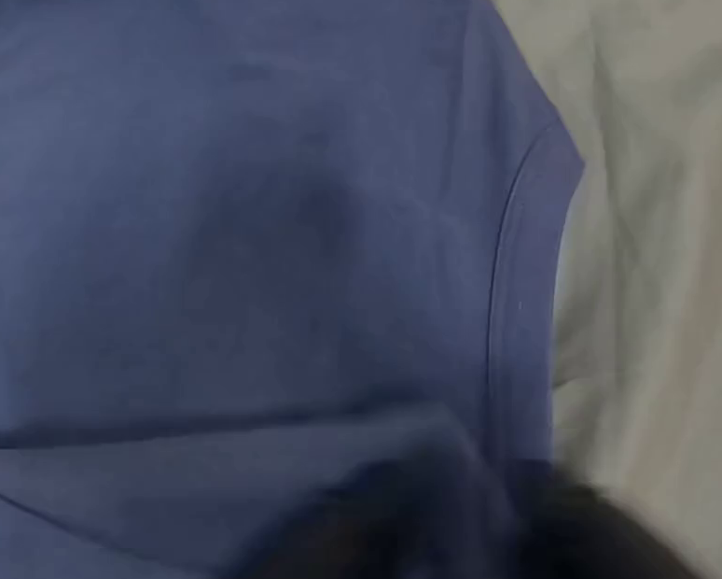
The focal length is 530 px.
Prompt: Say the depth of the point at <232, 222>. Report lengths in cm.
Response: 15.6 cm

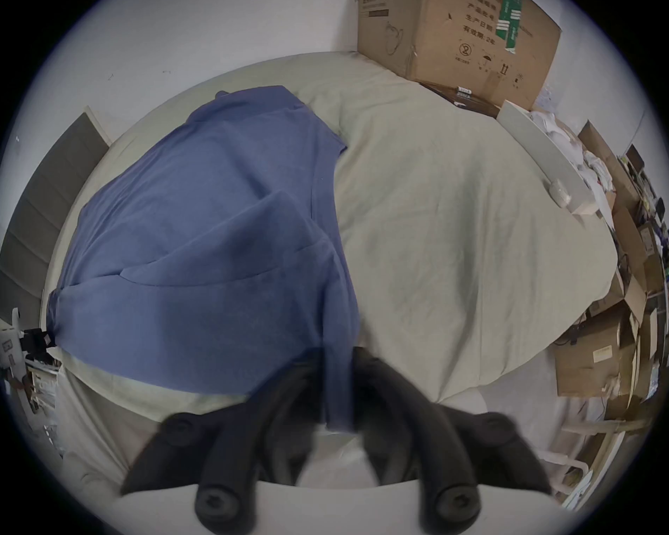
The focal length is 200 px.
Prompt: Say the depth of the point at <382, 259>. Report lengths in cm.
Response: 14.1 cm

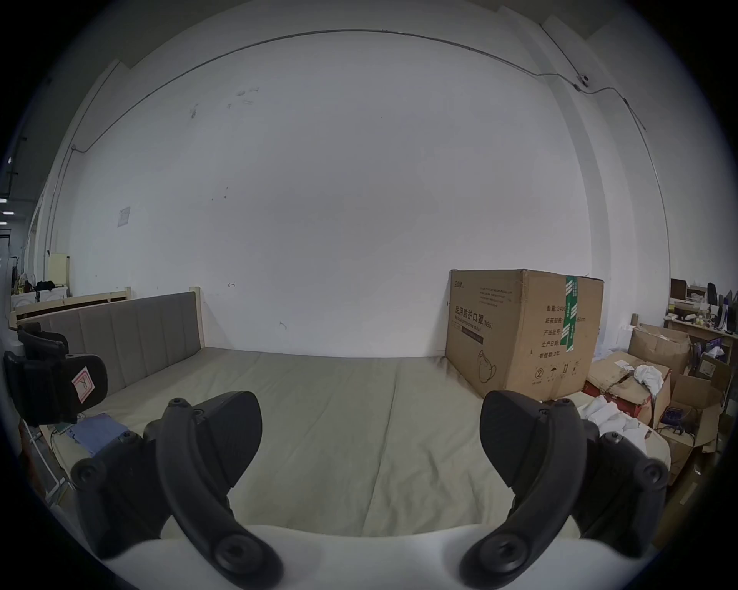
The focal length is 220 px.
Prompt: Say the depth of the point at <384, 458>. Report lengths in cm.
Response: 44.2 cm

